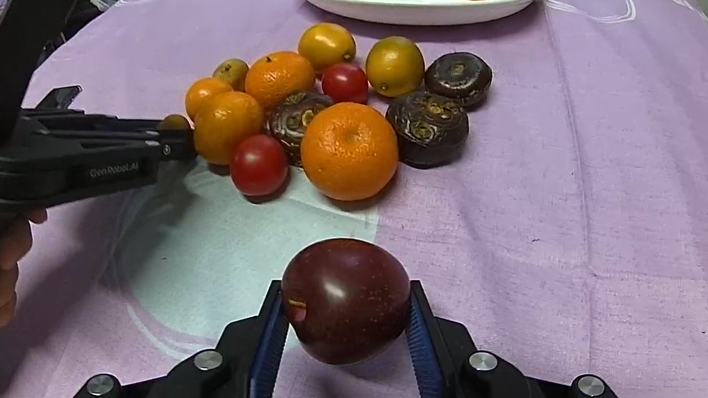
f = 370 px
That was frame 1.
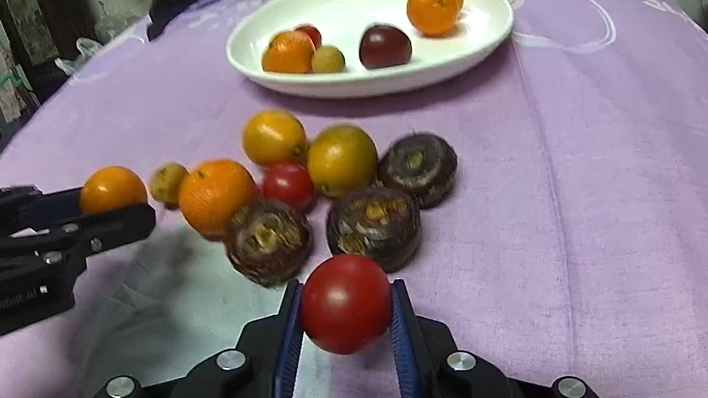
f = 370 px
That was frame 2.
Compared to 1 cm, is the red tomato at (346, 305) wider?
Yes.

